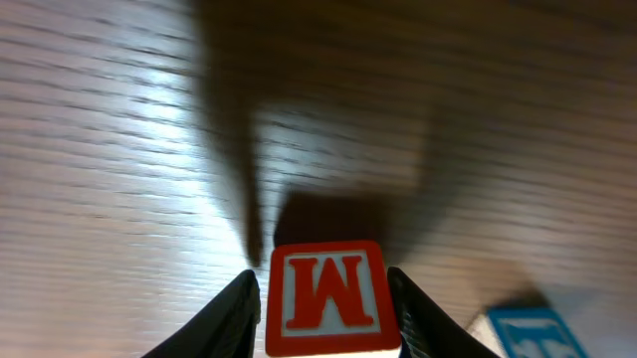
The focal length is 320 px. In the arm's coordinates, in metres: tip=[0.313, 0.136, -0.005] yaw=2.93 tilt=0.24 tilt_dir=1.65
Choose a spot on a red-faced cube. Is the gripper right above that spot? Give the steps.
Red-faced cube: pixel (330, 307)
Going straight down, the gripper lands at: (313, 271)
Offset right in the picture ≈ 0.004 m
Offset up in the picture ≈ 0.016 m (as if seen from straight overhead; perspective puts the point's pixel below the landing spot)
Picture right, in the arm's axes = (cos(yaw), sin(yaw)) = (cos(2.93), sin(2.93)) = (-0.978, 0.210)
Picture up, in the arm's axes = (-sin(yaw), cos(yaw)) = (-0.210, -0.978)
Move = offset right × picture right + offset up × picture up = 0.004 × (-0.978, 0.210) + 0.016 × (-0.210, -0.978) = (-0.007, -0.015) m
New position = tip + move = (0.313, 0.136) + (-0.007, -0.015) = (0.306, 0.121) m
Distance to move = √((-0.007)² + (-0.015)²) = 0.017 m
Lined up (within 0.02 m)? 0.017 < 0.02, so yes
